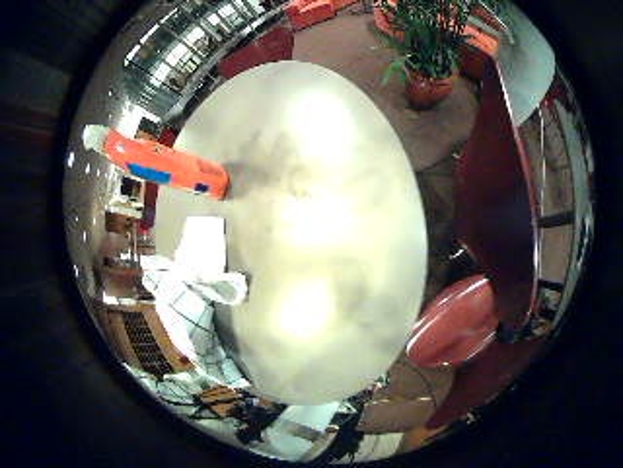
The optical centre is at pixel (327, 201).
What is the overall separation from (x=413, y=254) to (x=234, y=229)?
0.784 ft

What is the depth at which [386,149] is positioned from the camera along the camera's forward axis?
15.3cm

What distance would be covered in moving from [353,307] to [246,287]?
14.7cm

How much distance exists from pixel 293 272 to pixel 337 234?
0.232 feet

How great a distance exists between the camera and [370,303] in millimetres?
125

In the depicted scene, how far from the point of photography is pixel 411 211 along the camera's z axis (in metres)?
0.133

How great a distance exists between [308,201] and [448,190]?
97.0 cm

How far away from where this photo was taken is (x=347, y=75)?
1223mm

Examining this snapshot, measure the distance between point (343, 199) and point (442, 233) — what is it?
0.912m

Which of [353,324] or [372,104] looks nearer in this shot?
[353,324]

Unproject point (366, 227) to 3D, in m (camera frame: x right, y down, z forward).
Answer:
(0.037, 0.032, 0.143)

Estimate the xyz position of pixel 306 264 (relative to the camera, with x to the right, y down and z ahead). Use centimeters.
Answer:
(-2.7, 7.7, 15.4)

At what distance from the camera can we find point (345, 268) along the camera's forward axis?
0.141 metres

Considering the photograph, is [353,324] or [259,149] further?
[259,149]

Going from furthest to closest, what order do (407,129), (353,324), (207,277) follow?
(407,129) > (207,277) > (353,324)

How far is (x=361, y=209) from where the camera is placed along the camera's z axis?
0.149 meters

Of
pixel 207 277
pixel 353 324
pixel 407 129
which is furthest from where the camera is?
pixel 407 129

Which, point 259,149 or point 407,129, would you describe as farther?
point 407,129

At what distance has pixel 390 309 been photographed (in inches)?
4.63

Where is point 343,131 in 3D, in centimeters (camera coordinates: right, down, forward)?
(1.6, -7.9, 17.3)

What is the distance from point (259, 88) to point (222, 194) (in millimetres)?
237

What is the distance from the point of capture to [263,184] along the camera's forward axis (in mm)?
193

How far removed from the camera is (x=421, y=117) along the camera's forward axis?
0.943m
